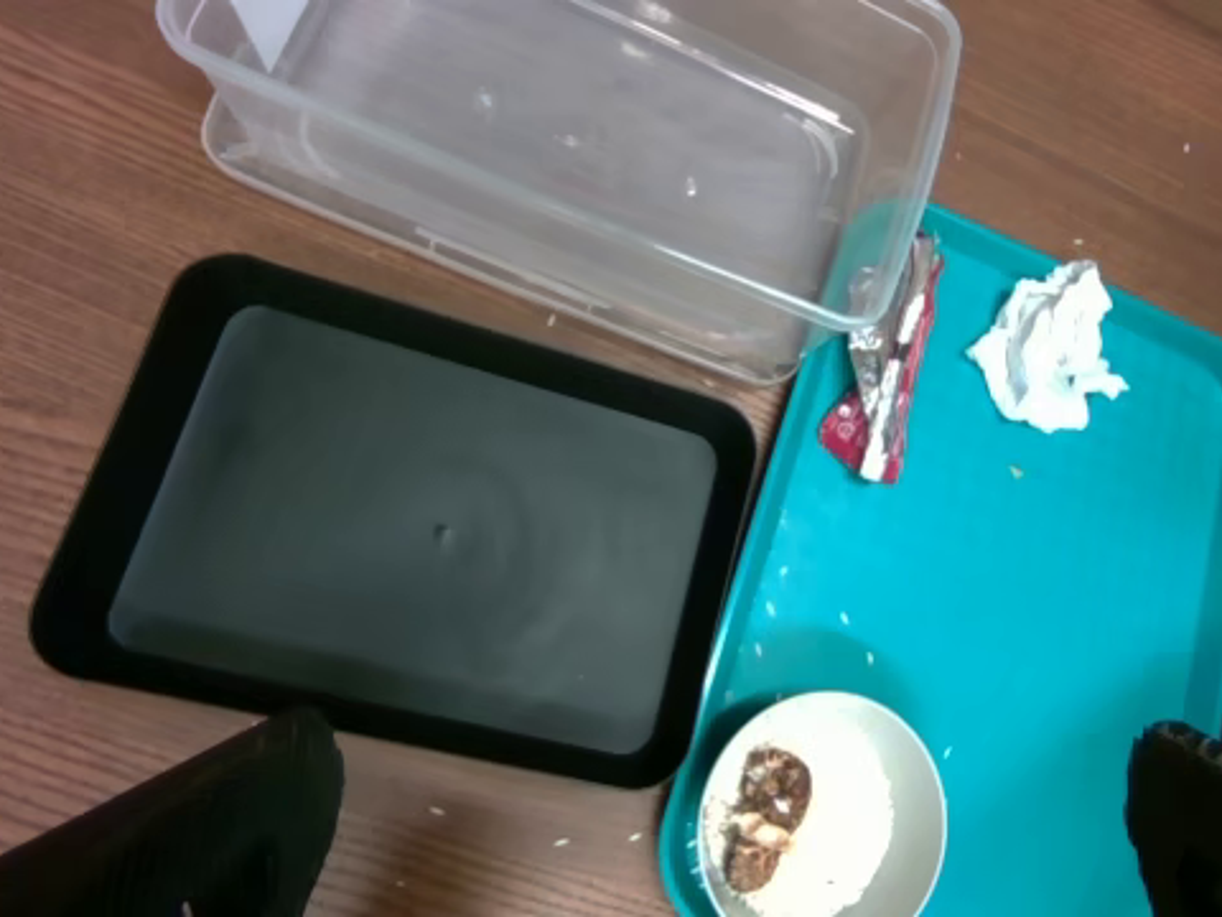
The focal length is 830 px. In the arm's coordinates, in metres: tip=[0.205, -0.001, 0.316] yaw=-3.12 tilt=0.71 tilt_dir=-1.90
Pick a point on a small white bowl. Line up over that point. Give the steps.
Small white bowl: pixel (907, 874)
Spot straight below the gripper: (546, 657)
Error right in the picture ~ 0.171 m
Error up in the picture ~ -0.101 m
Picture right, in the arm's axes = (cos(yaw), sin(yaw)) = (cos(-3.12), sin(-3.12)) = (-1.000, -0.022)
Picture up, in the arm's axes = (-sin(yaw), cos(yaw)) = (0.022, -1.000)
Move = error right * picture right + error up * picture up = 0.171 * (-1.000, -0.022) + (-0.101) * (0.022, -1.000) = (-0.173, 0.097) m
Goal = tip + move = (0.205, -0.001) + (-0.173, 0.097) = (0.032, 0.096) m
Distance to move = sqrt((-0.173)**2 + 0.097**2) = 0.198 m
Lined up before the move (within 0.02 m)? 0.198 >= 0.02, so no
